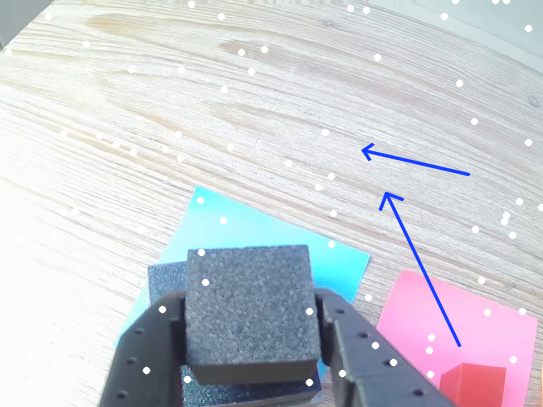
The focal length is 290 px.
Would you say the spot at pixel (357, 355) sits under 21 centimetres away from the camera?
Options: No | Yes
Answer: Yes
